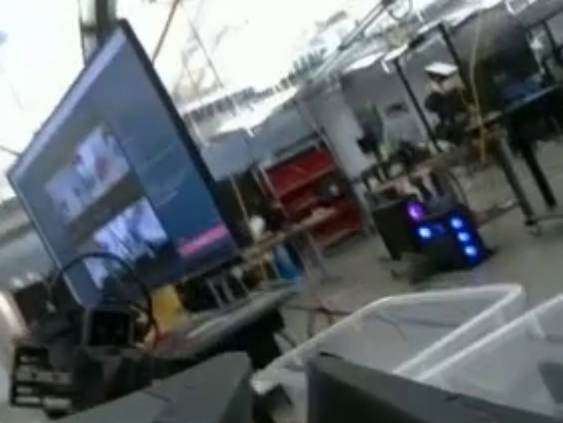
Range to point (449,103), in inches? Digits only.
190.5
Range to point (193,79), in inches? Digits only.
191.0
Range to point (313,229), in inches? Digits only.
195.7
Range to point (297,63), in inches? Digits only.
197.0
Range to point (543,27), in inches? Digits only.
198.1
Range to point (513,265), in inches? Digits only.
176.2
